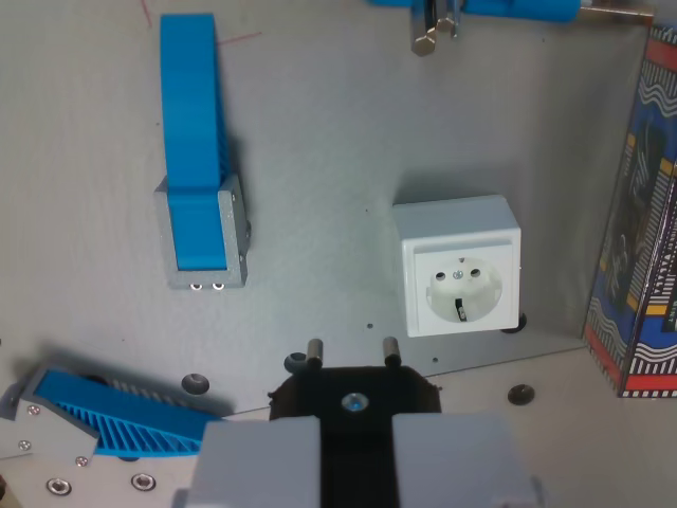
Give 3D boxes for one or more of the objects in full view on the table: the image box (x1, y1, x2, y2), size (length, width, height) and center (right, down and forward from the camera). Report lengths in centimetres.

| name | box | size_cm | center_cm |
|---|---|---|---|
| white power socket | [394, 196, 520, 337] | [6.1, 6.1, 5.0] | [6.4, 0.4, 35.8] |

